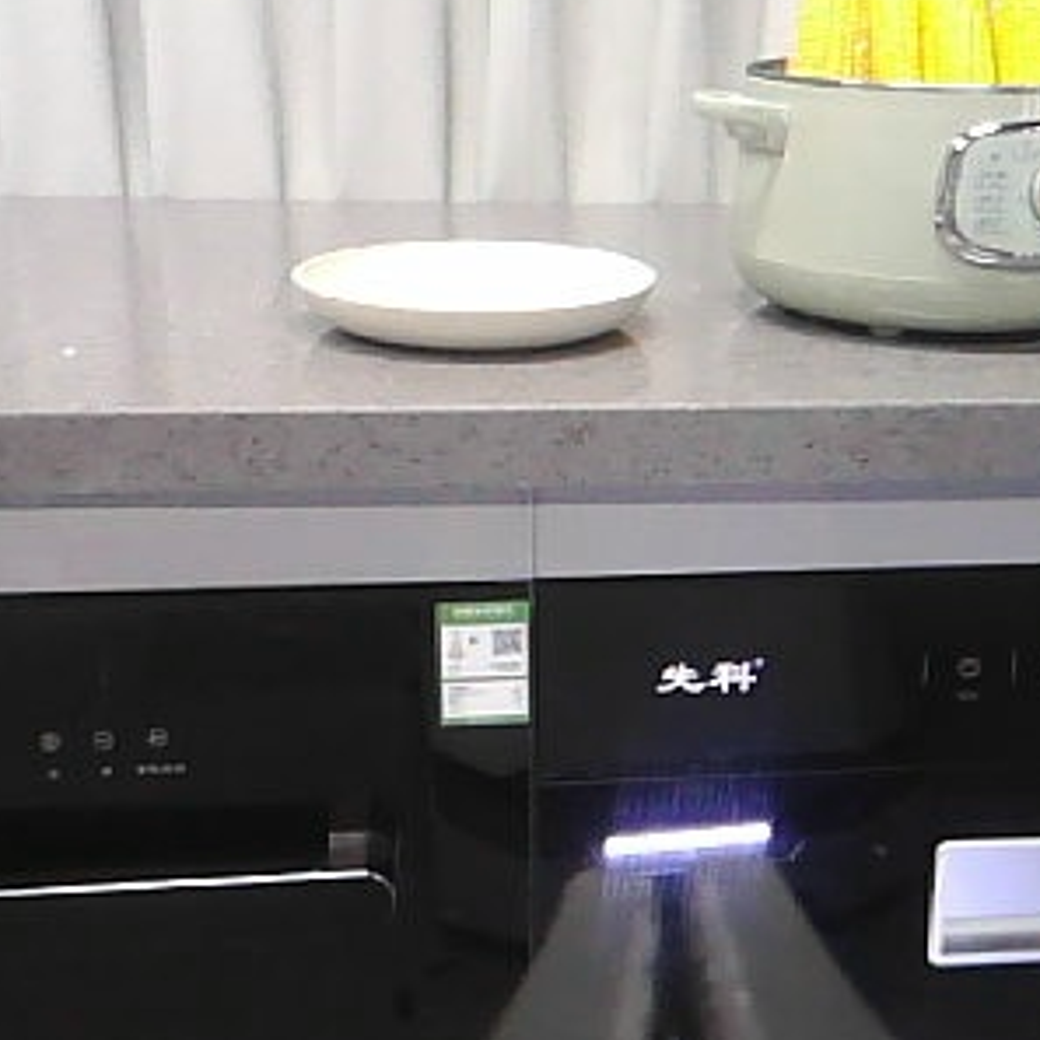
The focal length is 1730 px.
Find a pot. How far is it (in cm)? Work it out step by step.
Location: (891, 204)
Opposite edges: (941, 331), (943, 89)
Span in the image = sqrt((943 - 941)^2 + (331 - 89)^2) = 242 px
True span ≈ 12.3 cm
Depth = focal length * true span / span in the image = 1730 * 12.3 / 242 = 87.9 cm
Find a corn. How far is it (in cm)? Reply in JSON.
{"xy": [1038, 36], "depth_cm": 99.7}
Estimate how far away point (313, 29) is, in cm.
135.9
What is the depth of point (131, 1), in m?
1.341
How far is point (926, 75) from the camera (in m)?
1.038
